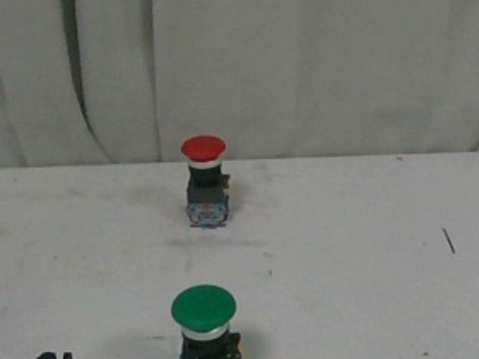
Between the red button @ (204, 147) and the green button @ (204, 306), the greater distance from the camera belongs to the red button.
The true width of the green button @ (204, 306) is 4 cm.
